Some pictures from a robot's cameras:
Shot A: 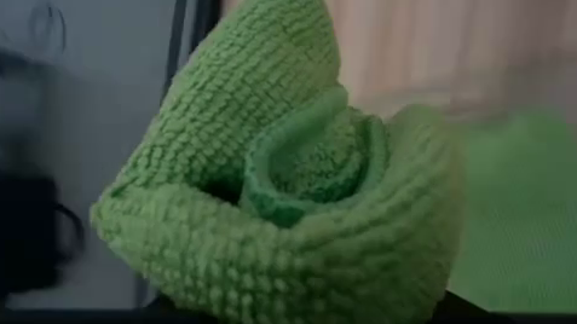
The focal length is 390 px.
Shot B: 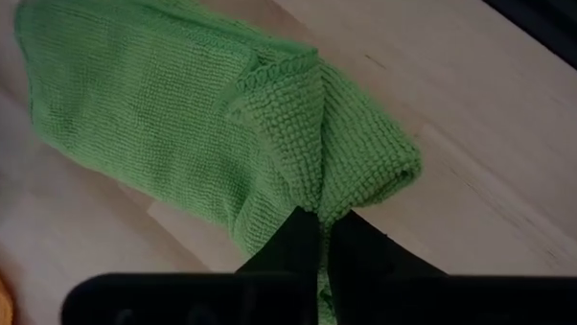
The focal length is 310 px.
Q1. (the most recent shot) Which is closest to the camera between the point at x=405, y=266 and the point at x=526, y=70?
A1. The point at x=405, y=266

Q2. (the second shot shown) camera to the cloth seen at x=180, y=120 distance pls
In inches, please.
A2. ~5.8 inches

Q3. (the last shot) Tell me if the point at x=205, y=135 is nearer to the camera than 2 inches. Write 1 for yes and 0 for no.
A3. 0

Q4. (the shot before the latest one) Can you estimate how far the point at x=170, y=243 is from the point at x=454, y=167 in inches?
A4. ~2.0 inches

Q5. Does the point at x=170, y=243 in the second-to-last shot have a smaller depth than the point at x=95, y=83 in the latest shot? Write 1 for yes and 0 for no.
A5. 1

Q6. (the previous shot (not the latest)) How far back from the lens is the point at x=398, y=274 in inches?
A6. ~2.4 inches

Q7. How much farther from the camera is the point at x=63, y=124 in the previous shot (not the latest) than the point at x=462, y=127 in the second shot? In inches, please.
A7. 71.6 inches

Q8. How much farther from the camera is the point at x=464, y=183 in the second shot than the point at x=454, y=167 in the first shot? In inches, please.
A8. 3.1 inches

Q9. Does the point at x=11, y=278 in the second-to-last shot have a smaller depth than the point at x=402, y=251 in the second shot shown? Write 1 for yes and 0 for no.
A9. 0

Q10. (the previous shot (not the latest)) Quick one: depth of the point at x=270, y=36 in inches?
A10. ~3.2 inches

